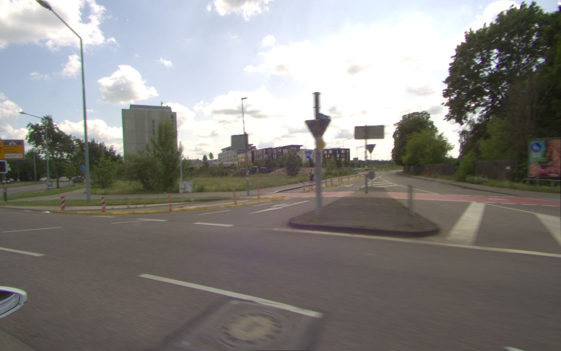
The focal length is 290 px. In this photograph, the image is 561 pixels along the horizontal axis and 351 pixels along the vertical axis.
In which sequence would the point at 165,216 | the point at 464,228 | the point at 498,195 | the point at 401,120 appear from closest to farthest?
the point at 464,228, the point at 165,216, the point at 498,195, the point at 401,120

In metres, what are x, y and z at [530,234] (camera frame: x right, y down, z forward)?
(6.02, 1.24, 6.91)

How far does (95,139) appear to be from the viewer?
70.5 meters

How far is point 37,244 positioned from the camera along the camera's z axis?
21.6ft

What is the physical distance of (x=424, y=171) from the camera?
2071 inches

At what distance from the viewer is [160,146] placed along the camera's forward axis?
85.8ft

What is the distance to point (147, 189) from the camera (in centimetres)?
2575

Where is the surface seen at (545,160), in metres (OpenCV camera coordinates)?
(18.53, -1.39, 20.05)

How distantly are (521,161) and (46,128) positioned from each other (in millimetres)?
57975

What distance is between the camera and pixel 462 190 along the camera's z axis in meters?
21.2

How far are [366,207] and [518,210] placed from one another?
5.90 m

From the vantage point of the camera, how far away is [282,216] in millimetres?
10133

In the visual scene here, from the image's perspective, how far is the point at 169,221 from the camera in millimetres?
9774

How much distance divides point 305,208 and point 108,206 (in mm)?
10596

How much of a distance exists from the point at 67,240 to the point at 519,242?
407 inches

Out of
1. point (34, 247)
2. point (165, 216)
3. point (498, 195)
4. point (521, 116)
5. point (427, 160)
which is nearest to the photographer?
point (34, 247)

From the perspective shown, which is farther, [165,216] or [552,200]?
[552,200]

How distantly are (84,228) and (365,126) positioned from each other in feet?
50.7

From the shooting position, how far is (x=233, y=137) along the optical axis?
857 inches

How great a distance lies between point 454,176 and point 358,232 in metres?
29.6

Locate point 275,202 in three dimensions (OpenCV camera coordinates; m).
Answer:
(-0.27, 1.09, 15.05)

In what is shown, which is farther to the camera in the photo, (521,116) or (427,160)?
(427,160)

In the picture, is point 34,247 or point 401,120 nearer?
point 34,247
